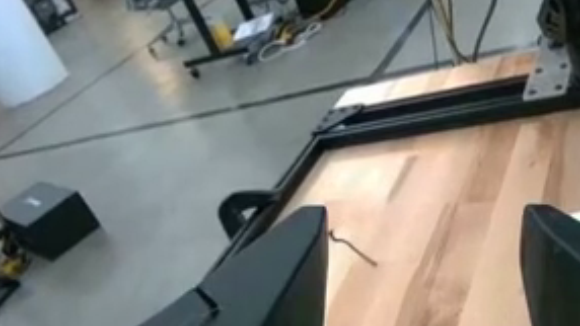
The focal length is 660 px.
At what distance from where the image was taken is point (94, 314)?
8.819 ft

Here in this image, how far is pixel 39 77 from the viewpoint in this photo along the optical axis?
17.485ft

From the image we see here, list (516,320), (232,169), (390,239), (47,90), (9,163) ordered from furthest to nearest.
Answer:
(47,90) > (9,163) > (232,169) > (390,239) > (516,320)

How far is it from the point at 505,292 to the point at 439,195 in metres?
0.179

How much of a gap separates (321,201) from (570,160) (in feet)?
0.945

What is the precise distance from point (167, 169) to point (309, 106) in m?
0.846

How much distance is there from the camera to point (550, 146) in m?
0.659

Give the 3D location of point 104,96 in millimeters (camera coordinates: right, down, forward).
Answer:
(-1418, -528, 5266)

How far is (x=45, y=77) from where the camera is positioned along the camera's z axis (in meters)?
5.363

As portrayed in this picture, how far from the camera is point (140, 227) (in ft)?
10.498

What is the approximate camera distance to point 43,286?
10.174 ft

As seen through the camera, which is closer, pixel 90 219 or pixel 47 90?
pixel 90 219

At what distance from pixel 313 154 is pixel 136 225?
2502 millimetres

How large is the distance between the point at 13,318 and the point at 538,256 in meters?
3.193

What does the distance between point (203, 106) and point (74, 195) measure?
1265 mm

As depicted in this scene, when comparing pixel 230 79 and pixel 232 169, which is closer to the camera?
pixel 232 169

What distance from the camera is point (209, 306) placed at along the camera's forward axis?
7.3 cm

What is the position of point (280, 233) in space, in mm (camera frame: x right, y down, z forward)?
(-1, 10, 94)

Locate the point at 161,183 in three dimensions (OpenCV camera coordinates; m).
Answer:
(-0.662, 0.100, 3.571)

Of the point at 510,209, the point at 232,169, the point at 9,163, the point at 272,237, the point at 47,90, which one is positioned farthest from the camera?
the point at 47,90

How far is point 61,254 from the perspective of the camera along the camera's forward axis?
3.302 meters

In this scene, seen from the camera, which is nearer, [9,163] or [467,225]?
[467,225]

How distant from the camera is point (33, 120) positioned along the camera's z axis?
518.0cm
